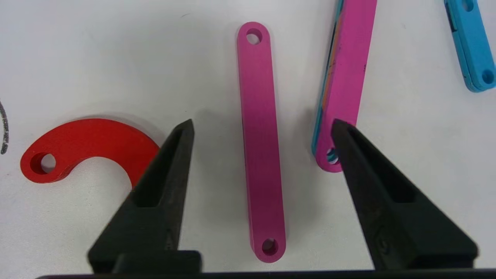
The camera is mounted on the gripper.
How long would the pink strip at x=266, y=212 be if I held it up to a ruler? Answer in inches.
5.0 inches
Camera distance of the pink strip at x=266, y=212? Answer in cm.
12.8 centimetres
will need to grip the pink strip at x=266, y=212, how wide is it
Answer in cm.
1.8 centimetres
